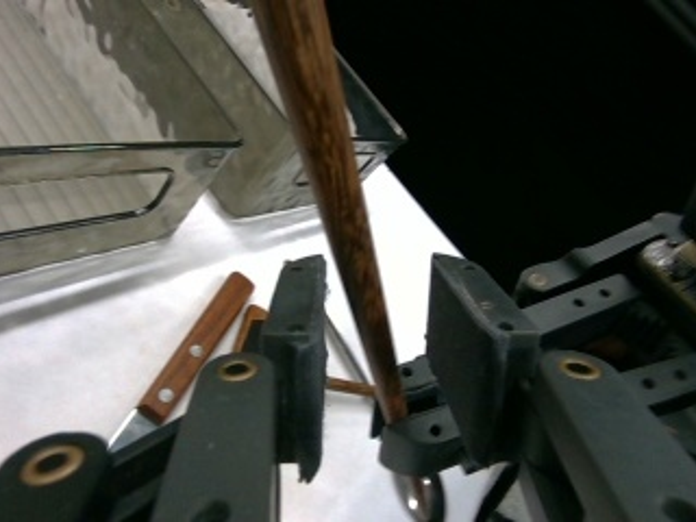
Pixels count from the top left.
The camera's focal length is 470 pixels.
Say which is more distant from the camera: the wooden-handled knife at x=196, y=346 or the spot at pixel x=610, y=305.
The wooden-handled knife at x=196, y=346.
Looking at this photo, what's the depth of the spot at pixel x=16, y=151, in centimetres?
Approx. 14.0cm.
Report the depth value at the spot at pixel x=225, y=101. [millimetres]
Approx. 278mm.
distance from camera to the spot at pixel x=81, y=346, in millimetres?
Approx. 196mm.
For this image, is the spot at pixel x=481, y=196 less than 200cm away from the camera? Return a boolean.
True
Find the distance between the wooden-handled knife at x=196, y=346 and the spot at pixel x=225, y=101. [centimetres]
Approx. 14.7cm.
